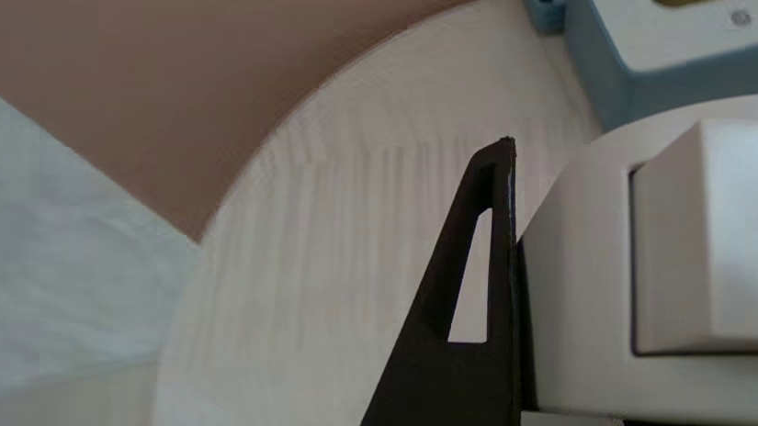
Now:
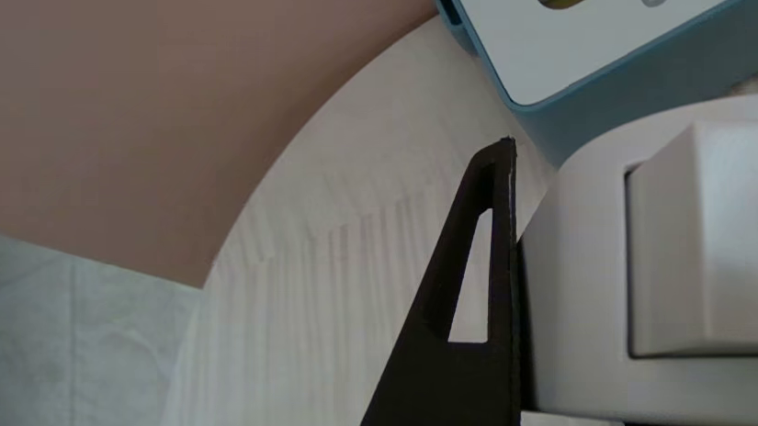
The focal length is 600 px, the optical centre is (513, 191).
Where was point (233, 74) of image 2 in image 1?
out of view
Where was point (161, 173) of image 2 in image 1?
[186, 63]
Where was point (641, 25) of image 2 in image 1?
[721, 37]
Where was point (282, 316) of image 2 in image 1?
[328, 214]
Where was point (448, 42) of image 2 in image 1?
[519, 16]
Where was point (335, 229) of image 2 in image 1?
[391, 148]
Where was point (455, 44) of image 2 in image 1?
[525, 19]
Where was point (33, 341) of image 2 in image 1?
out of view
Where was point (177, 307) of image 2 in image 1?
[35, 234]
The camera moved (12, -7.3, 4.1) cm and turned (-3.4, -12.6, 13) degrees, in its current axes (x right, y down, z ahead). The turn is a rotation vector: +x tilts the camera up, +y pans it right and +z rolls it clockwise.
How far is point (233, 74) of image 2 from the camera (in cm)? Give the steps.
Same point in image 1: out of view, so can't triangulate
Depth by eye ≈ 44.2 cm
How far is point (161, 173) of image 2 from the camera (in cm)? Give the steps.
Same point in image 1: (186, 63)
Lens distortion: small
With the camera's turn undone = (186, 63) rotated by (3.4, 12.6, -13) degrees = (316, 96)
Parallax in x = 316 − 161 = 155 px
Pixels from centre = 316 − 513 = -197 px
Depth = (focal length × move right − pixels from centre × move ahead) / parallax = (600 × 12 − (-197) × 4.1) / 155 = (7200 − (-807.7)) / 155 = 8007.7 / 155 = 51.7 cm
